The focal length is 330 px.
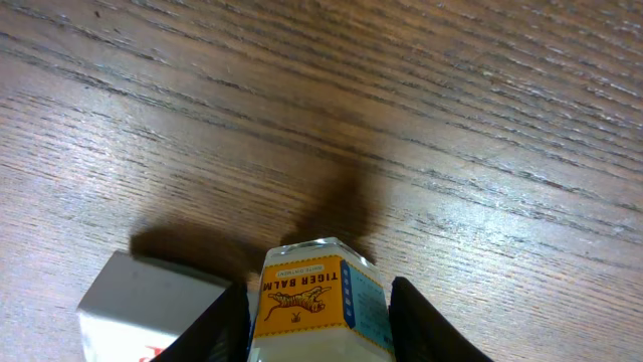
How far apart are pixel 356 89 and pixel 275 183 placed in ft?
0.116

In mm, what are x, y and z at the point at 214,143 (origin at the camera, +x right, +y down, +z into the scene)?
(-29, -10, 88)

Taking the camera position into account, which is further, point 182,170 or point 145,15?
point 182,170

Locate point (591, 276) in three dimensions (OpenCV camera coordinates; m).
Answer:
(0.089, 0.031, 0.106)

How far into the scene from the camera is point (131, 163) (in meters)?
0.094

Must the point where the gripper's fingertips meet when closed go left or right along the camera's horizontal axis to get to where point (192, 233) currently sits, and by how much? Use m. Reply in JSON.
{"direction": "left", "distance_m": 0.043}

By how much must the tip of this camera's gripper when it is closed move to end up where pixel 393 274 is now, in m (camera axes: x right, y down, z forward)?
(0.026, -0.002, 0.018)

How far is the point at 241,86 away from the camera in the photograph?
7.8 centimetres

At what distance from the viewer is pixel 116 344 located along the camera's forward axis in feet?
0.302

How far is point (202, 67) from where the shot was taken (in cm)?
7.6

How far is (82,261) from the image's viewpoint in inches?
4.84

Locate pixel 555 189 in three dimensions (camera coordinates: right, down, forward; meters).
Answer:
(0.063, 0.002, 0.088)

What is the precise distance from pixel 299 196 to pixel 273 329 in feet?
0.123

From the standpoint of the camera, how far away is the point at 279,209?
0.327 ft

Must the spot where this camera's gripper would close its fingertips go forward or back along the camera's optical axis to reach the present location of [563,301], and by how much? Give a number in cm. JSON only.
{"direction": "forward", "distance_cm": 2.0}

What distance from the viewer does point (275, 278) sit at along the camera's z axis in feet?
0.274

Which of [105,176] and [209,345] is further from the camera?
[105,176]

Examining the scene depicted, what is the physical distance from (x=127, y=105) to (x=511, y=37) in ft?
0.301

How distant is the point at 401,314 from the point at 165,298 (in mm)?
70

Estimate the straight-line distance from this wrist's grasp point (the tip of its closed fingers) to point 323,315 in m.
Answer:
0.023

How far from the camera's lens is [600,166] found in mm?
83

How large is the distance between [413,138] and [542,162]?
0.113ft

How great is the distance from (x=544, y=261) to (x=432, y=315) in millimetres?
59

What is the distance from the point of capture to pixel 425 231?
101 mm
